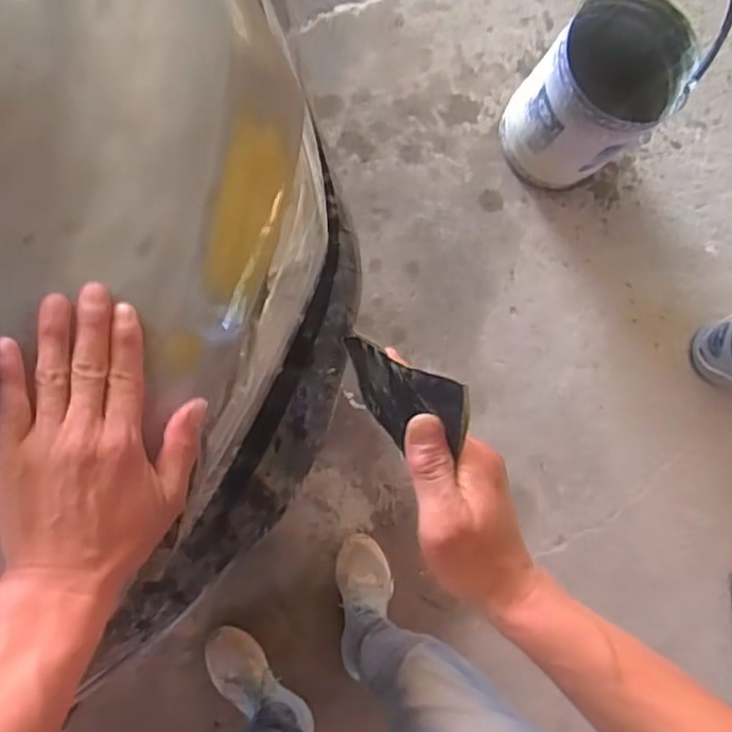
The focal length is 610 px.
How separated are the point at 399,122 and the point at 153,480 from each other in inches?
52.39

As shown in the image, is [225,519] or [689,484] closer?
[225,519]

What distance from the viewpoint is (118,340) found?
379 mm

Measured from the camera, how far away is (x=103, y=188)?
1.256 feet

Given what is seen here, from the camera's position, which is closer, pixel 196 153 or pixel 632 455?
pixel 196 153

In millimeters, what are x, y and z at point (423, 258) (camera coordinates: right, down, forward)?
(138, -260, 1482)

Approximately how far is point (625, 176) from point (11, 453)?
162.3cm

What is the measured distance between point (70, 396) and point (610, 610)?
4.768ft

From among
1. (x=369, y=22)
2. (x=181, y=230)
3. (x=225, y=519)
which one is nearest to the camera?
(x=181, y=230)

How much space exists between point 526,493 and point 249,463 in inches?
37.37

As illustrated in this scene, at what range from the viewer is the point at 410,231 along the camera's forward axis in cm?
146.1

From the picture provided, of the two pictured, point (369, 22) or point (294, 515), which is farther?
point (369, 22)

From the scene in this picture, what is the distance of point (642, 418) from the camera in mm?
1554

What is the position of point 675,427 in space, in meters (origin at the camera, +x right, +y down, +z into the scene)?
(0.776, 0.153, 1.572)

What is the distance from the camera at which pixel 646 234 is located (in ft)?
5.240

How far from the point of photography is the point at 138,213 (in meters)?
0.392

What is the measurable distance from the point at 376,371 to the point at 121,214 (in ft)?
0.645

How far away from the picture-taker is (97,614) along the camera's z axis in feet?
1.101

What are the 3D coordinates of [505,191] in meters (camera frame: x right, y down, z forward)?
(0.343, -0.432, 1.532)

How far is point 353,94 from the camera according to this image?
149.5 cm

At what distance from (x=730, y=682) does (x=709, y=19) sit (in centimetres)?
171.4

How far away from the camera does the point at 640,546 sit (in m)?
1.510

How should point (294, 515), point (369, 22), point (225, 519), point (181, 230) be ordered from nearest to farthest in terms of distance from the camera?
point (181, 230) → point (225, 519) → point (294, 515) → point (369, 22)
